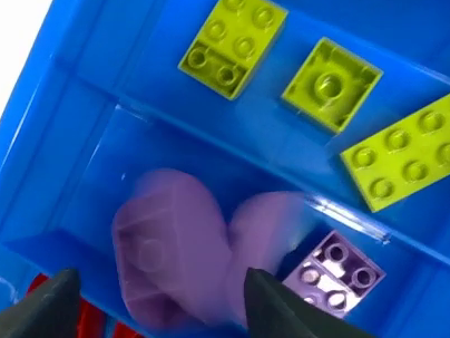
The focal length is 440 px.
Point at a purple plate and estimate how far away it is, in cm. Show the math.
Position in the image: (334, 272)
Edges: (309, 254), (359, 302)
Size in the image = sqrt((359 - 309)^2 + (302 - 254)^2) = 69 px
Actual size: about 3.1 cm
Depth = focal length * actual size / size in the image = 440 * 3.1 / 69 = 19.8 cm
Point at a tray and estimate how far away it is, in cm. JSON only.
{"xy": [84, 75], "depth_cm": 18.8}
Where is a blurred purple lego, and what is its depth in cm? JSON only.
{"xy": [167, 248], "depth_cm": 17.9}
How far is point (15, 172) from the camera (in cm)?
17.6
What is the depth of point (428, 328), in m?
0.18
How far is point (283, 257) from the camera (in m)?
0.21
